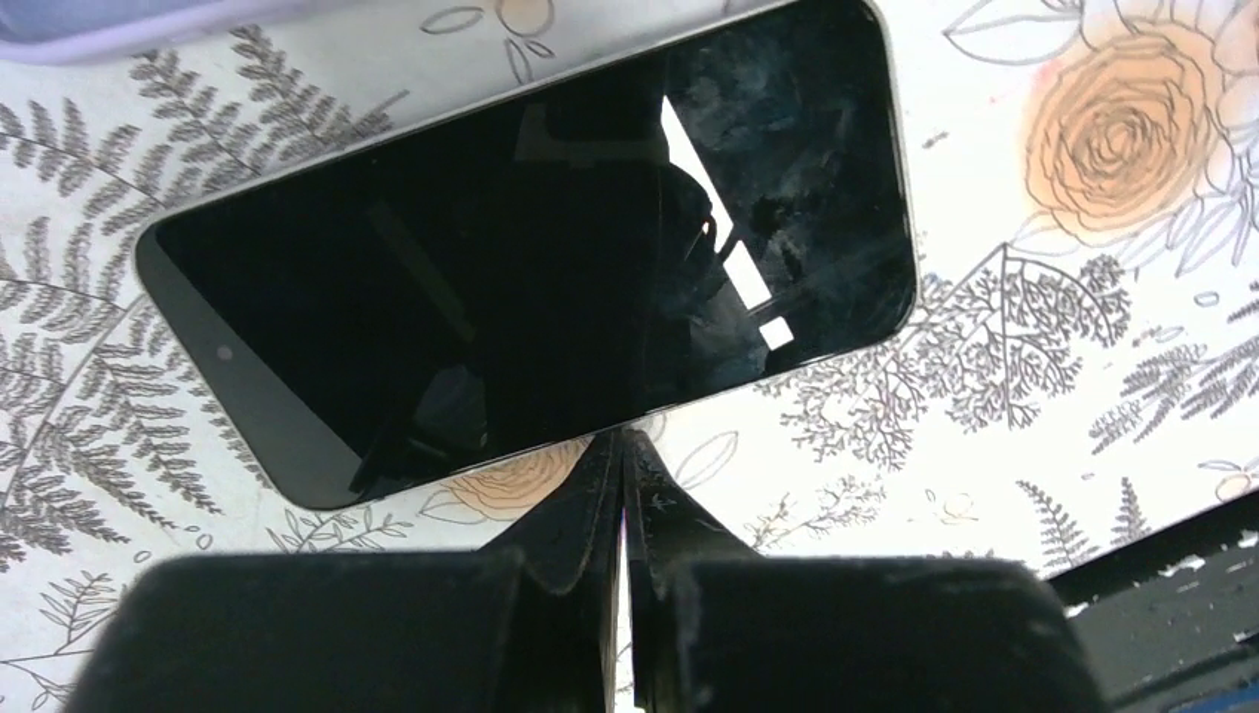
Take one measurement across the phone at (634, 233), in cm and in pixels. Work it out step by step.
Real span ≈ 15.4 cm
Edges: (200, 371), (900, 150)
Span in the image = √((900 − 200)² + (371 − 150)²) = 734 px
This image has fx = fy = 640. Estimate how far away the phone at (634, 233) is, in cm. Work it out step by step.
Depth = focal length × real span / span in the image = 640 × 15.4 / 734 = 13.4 cm
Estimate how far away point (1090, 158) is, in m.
0.130
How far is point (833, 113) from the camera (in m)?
0.123
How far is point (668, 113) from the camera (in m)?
0.121
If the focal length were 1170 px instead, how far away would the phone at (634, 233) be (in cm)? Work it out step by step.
Depth = focal length × real span / span in the image = 1170 × 15.4 / 734 = 24.5 cm
